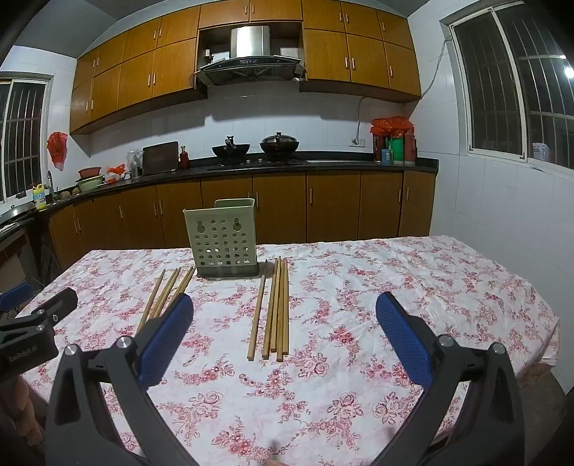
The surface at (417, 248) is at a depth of 0.5 metres.
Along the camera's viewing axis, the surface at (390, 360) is 0.2 metres out.
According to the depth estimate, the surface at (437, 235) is 1.7 metres from the camera.
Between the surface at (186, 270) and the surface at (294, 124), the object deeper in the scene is the surface at (294, 124).
